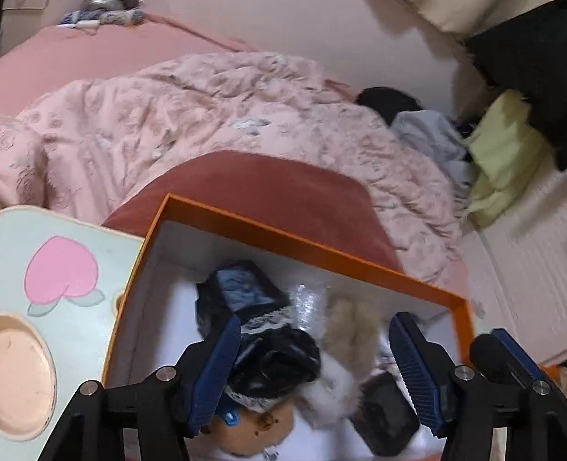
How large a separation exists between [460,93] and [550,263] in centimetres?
92.5

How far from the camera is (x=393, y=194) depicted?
30.42 inches

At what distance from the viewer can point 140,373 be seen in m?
0.131

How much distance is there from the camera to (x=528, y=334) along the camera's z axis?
0.537m

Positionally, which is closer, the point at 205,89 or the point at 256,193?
the point at 256,193

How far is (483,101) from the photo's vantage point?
99.8 centimetres

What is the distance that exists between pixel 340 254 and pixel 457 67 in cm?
135.0

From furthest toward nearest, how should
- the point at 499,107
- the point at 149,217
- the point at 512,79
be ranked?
the point at 499,107 > the point at 512,79 > the point at 149,217

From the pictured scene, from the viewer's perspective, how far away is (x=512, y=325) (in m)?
0.604

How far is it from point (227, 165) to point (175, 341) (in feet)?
0.578

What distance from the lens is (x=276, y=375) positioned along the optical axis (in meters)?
0.114

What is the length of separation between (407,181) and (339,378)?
79.5cm

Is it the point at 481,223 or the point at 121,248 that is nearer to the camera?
the point at 121,248

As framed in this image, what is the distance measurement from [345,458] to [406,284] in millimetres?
134

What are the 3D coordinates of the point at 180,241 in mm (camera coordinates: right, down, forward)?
(-60, 6, 158)

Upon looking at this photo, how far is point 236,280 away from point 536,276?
0.886 meters

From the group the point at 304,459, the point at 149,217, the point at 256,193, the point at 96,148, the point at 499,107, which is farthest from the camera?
the point at 499,107

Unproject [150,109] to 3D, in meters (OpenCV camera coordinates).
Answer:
(-0.270, -0.243, 0.486)

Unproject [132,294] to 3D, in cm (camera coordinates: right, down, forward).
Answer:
(-6.8, 2.7, 11.1)

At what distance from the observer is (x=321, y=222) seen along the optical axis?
0.859ft

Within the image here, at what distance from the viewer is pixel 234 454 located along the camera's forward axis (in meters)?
0.125

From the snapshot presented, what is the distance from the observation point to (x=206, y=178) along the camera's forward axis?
0.828ft

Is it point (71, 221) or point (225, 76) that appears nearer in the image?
point (71, 221)
